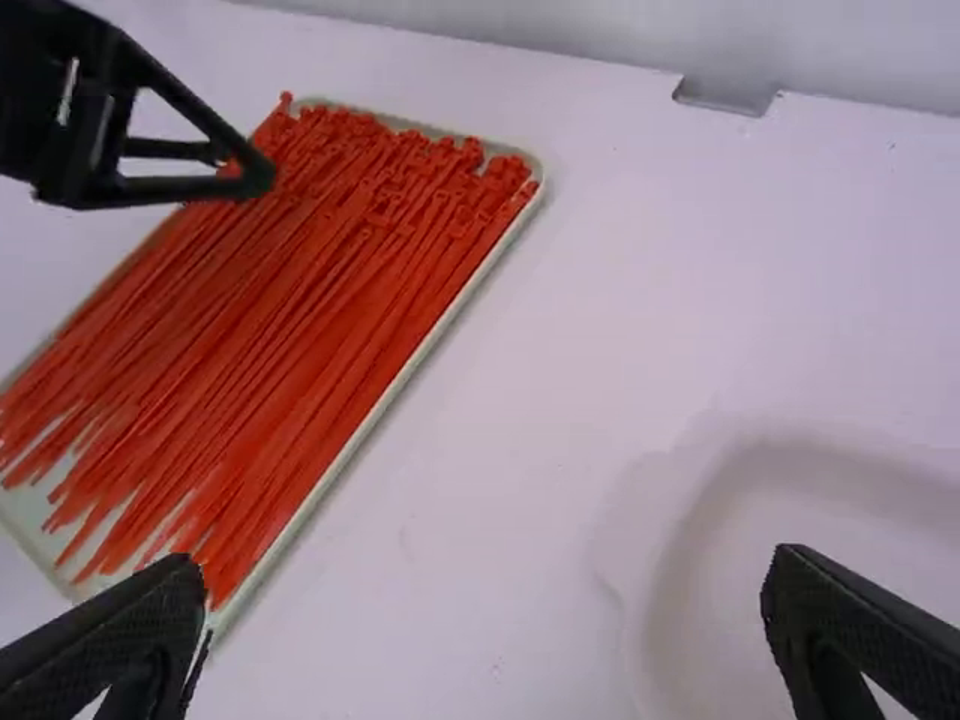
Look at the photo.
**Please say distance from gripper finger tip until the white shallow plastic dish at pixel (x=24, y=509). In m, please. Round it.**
0.38 metres.

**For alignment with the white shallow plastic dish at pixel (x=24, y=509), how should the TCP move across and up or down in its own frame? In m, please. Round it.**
Left 0.28 metres / down 0.16 metres.

